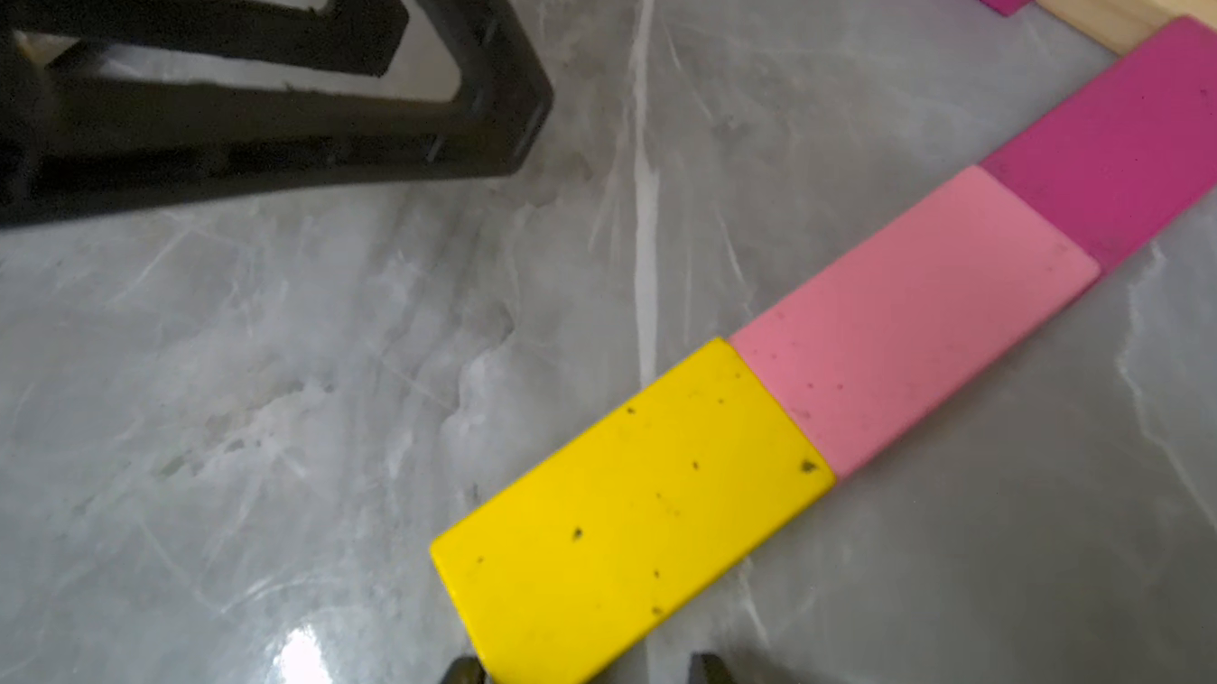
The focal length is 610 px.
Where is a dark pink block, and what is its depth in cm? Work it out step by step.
Pixel: (1192, 106)
Edges: (1102, 74), (1201, 196)
Apparent size = √((1201 - 1102)² + (196 - 74)²) = 157 px
Actual size ≈ 2.9 cm
Distance from the camera = focal length · actual size / apparent size = 610 · 2.9 / 157 = 11.3 cm
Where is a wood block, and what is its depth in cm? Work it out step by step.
Pixel: (596, 545)
Edges: (472, 641), (774, 402)
Apparent size = √((774 - 472)² + (641 - 402)²) = 385 px
Actual size ≈ 5.9 cm
Distance from the camera = focal length · actual size / apparent size = 610 · 5.9 / 385 = 9.3 cm
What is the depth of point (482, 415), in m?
0.122
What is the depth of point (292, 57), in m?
0.122
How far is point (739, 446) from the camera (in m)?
0.099
